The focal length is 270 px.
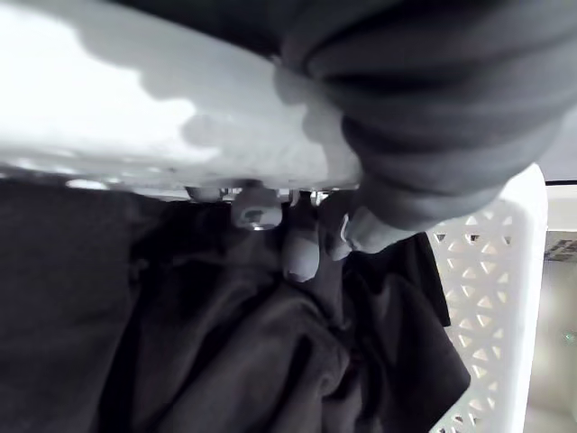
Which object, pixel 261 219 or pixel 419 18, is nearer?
pixel 419 18

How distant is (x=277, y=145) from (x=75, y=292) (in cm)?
6.6

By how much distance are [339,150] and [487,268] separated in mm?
122

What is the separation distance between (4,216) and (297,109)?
72mm

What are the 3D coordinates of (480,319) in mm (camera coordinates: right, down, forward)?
(100, 51, 148)

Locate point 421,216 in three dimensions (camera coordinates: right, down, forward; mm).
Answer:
(29, -2, 62)

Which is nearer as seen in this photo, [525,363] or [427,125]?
[427,125]

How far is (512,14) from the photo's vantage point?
31 millimetres

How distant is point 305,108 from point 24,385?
0.089m

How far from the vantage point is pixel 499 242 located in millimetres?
134

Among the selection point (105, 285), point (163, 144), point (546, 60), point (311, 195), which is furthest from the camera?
point (311, 195)

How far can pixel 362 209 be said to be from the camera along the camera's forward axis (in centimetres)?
7.4

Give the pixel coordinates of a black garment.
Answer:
[226,362]

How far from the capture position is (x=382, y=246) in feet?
0.279

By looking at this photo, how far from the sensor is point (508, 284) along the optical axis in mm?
133

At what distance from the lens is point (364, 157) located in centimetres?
6.0

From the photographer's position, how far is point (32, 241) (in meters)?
0.066

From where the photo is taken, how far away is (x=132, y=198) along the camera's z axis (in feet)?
0.291
